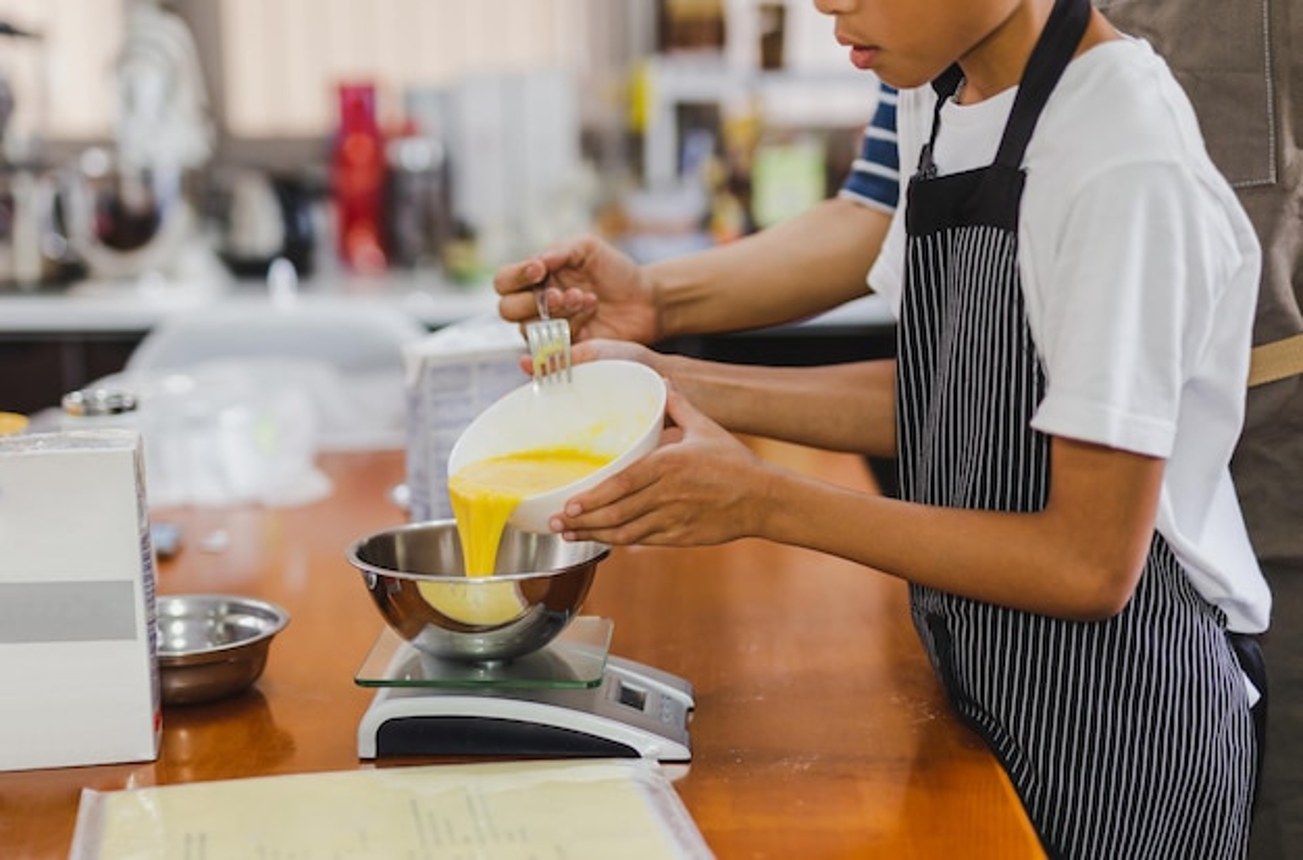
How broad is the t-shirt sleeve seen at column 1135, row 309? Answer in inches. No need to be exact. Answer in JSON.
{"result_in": 7}
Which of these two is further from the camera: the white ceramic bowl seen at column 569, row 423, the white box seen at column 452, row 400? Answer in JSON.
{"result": "white box"}
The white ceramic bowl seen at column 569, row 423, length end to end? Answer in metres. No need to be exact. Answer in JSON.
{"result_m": 0.16}
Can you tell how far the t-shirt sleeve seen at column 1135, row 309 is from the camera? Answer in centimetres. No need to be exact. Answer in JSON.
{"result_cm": 149}
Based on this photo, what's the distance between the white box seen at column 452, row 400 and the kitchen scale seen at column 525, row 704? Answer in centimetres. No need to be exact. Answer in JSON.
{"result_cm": 56}
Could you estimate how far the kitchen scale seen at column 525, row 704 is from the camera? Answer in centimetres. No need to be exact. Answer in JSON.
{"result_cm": 158}
